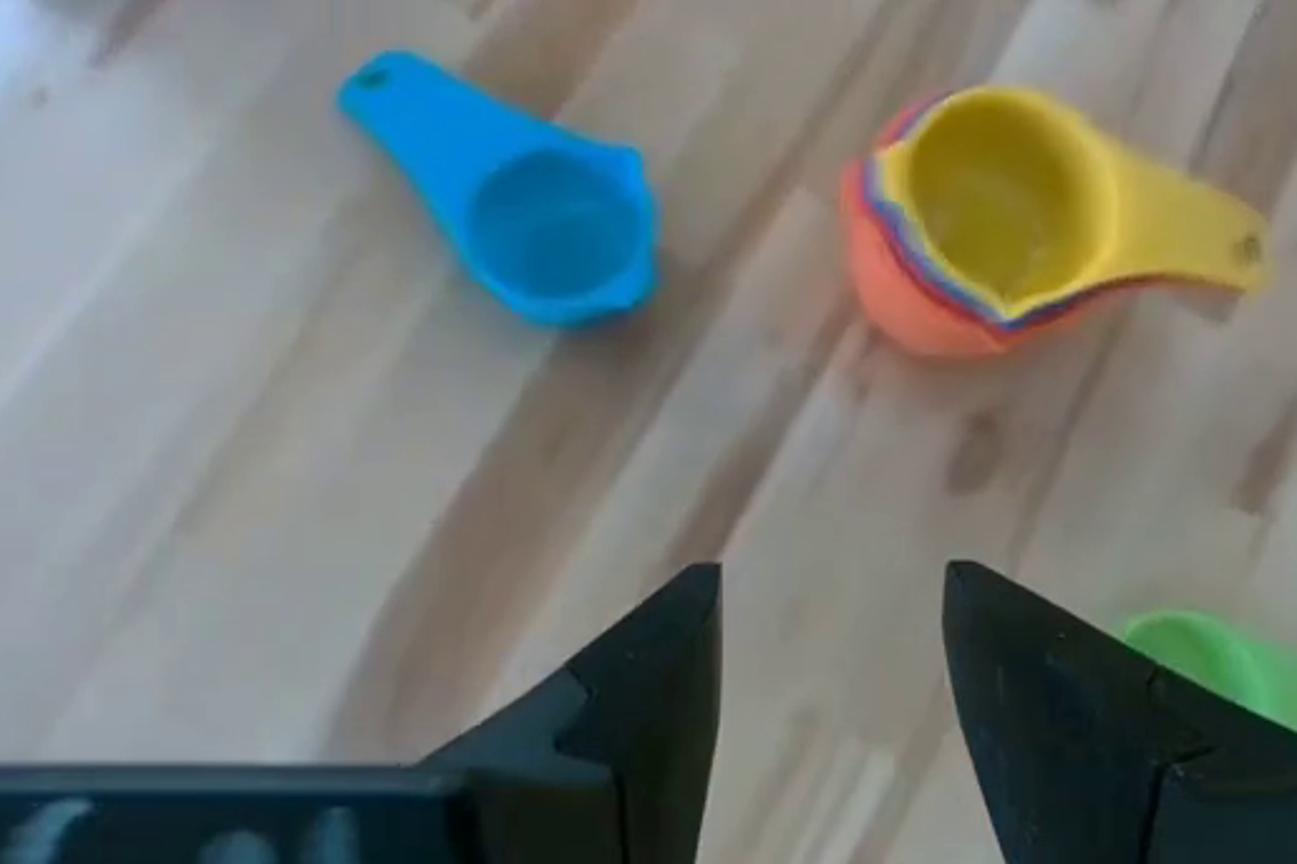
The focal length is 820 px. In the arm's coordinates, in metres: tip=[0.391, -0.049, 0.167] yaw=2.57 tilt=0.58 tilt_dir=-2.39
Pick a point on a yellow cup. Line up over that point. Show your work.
Yellow cup: pixel (1033, 215)
Where the gripper would land: (719, 623)
Offset right in the picture ≈ 0.105 m
Offset up in the picture ≈ 0.139 m
Picture right, in the arm's axes = (cos(yaw), sin(yaw)) = (cos(2.57), sin(2.57)) = (-0.841, 0.541)
Picture up, in the arm's axes = (-sin(yaw), cos(yaw)) = (-0.541, -0.841)
Move = offset right × picture right + offset up × picture up = 0.105 × (-0.841, 0.541) + 0.139 × (-0.541, -0.841) = (-0.164, -0.060) m
Target = tip + move = (0.391, -0.049) + (-0.164, -0.060) = (0.227, -0.109) m
Length of the move = √((-0.164)² + (-0.060)²) = 0.175 m
Already lined up (within 0.02 m)? 0.175 ≥ 0.02, so no
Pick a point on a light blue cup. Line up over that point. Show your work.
Light blue cup: pixel (537, 192)
Where the gripper would land: (719, 623)
Offset right in the picture ≈ -0.066 m
Offset up in the picture ≈ 0.144 m
Picture right, in the arm's axes = (cos(yaw), sin(yaw)) = (cos(2.57), sin(2.57)) = (-0.841, 0.541)
Picture up, in the arm's axes = (-sin(yaw), cos(yaw)) = (-0.541, -0.841)
Move = offset right × picture right + offset up × picture up = -0.066 × (-0.841, 0.541) + 0.144 × (-0.541, -0.841) = (-0.022, -0.157) m
Target = tip + move = (0.391, -0.049) + (-0.022, -0.157) = (0.369, -0.206) m
Length of the move = √((-0.022)² + (-0.157)²) = 0.159 m
Already lined up (within 0.02 m)? 0.159 ≥ 0.02, so no
